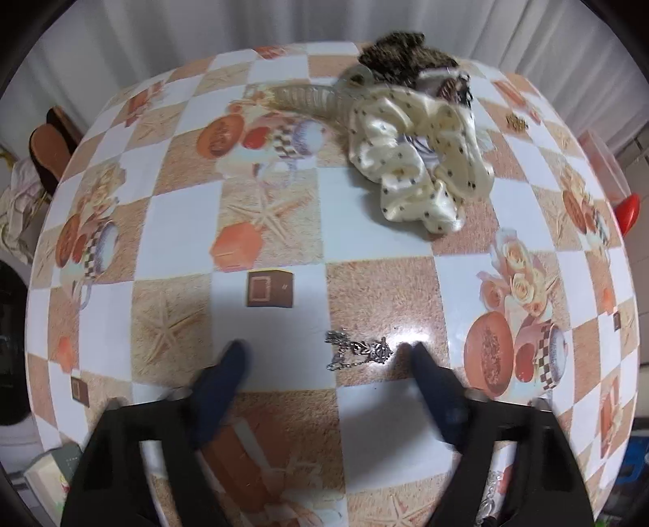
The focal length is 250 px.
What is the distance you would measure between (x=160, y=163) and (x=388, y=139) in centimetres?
17.3

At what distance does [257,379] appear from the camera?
11.7 centimetres

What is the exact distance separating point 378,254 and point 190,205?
124 millimetres

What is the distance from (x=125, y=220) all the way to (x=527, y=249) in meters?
0.301

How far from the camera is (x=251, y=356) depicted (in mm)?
120

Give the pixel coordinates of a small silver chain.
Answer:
(357, 351)

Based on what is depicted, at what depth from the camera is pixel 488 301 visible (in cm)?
13.0

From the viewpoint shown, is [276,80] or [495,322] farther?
[276,80]

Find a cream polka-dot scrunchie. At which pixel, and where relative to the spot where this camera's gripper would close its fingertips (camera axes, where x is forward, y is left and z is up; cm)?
(422, 162), offset (-1.8, -4.9, 9.4)

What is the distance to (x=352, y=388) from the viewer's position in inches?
4.59

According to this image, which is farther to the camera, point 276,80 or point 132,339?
point 276,80

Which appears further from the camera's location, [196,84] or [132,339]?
[196,84]

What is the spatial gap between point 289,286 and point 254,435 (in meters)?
0.083

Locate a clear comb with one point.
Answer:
(308, 95)

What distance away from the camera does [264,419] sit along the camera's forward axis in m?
0.111

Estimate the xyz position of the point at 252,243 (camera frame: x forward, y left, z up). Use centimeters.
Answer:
(13.7, 4.3, 1.9)

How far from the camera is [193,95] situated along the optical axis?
183mm

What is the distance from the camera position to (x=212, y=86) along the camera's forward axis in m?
0.187

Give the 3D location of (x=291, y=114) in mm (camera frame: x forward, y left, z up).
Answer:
(169, 29, 130)

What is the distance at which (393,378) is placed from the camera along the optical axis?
4.66 inches
